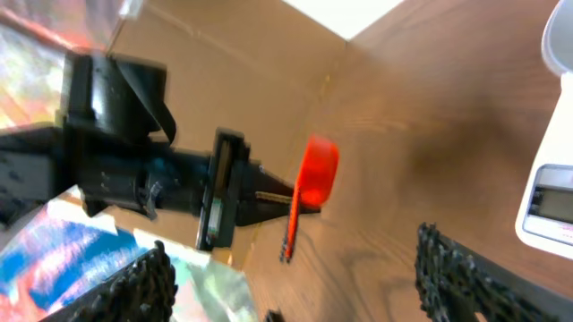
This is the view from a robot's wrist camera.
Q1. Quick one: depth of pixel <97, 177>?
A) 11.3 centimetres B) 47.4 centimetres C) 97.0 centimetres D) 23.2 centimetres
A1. D)

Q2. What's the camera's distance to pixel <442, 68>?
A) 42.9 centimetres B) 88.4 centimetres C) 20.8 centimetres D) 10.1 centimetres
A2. A)

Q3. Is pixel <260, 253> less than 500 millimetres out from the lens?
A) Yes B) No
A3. B)

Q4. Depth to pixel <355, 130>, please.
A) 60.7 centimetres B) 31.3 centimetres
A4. A)

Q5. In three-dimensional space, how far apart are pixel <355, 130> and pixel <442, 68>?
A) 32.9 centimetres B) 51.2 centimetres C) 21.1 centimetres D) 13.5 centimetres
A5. C)

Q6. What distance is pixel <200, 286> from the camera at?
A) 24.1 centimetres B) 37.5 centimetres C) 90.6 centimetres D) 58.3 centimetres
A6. C)

